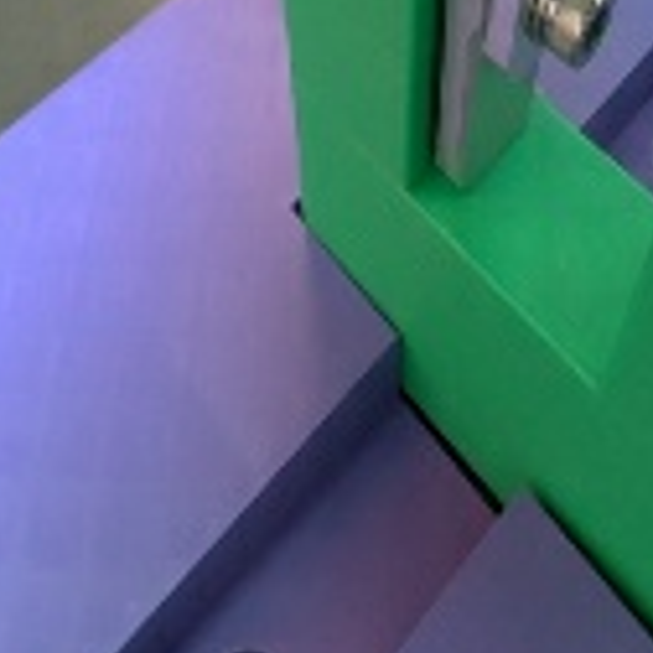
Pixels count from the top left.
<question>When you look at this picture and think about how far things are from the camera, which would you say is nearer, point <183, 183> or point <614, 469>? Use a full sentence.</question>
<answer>Weighing point <183, 183> against point <614, 469> for camera distance, the nearer is point <614, 469>.</answer>
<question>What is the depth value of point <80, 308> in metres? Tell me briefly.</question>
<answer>The photo places point <80, 308> at a depth of 0.178 m.</answer>
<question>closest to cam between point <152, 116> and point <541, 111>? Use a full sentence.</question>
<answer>Of point <152, 116> and point <541, 111>, the shallower in depth is point <541, 111>.</answer>
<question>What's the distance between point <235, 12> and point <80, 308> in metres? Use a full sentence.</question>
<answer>The actual distance between point <235, 12> and point <80, 308> is close to 0.073 m.</answer>
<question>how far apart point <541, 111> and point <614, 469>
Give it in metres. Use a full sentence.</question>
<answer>A straight line from point <541, 111> to point <614, 469> would be 0.051 m long.</answer>
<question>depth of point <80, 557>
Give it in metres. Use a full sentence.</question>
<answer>Relative to the camera, point <80, 557> sits at a depth of 0.157 m.</answer>
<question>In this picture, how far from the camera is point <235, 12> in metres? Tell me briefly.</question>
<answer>The depth of point <235, 12> is 0.210 m.</answer>
